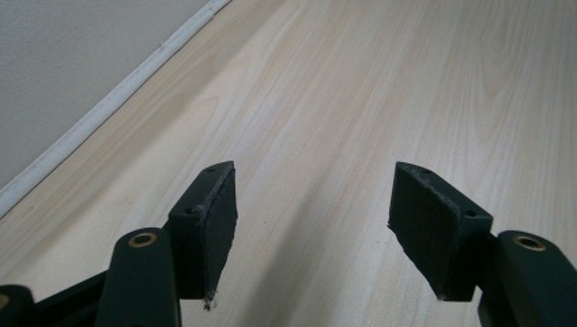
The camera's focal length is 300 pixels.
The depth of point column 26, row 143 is six inches.
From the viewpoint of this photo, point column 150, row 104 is seven inches away.
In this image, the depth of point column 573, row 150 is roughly eight inches.
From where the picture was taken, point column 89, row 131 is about seven inches away.
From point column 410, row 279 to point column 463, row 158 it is three inches.
